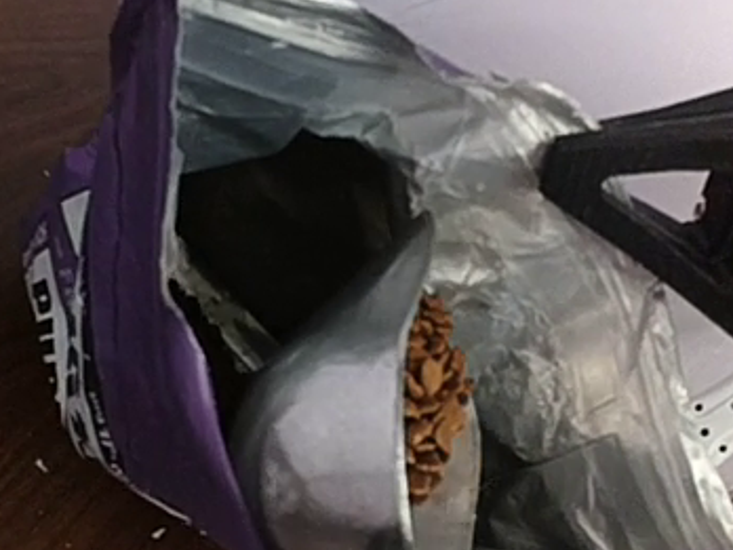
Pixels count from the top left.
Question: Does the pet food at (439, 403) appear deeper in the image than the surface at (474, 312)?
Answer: No.

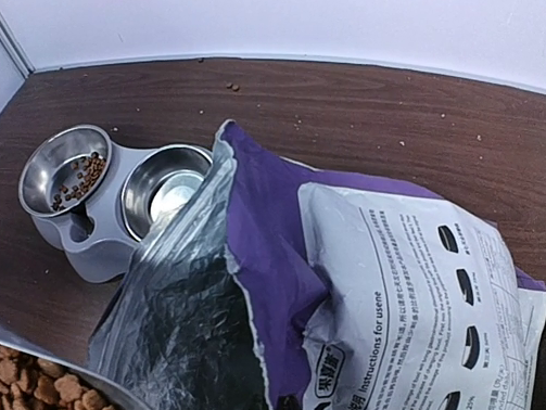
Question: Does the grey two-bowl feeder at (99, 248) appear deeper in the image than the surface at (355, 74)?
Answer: No.

